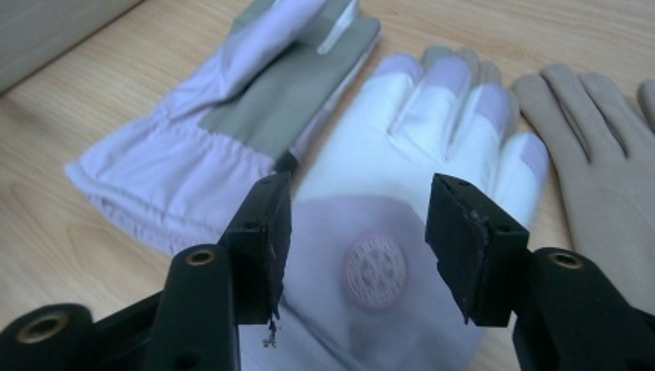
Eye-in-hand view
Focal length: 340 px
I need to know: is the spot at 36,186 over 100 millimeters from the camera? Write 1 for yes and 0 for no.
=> 1
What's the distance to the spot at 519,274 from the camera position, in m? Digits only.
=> 0.070
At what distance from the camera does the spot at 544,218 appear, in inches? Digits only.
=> 7.6
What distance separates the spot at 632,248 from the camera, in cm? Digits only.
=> 17.0
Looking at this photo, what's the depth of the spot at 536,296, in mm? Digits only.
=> 61
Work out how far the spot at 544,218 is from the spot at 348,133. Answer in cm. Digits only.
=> 12.6
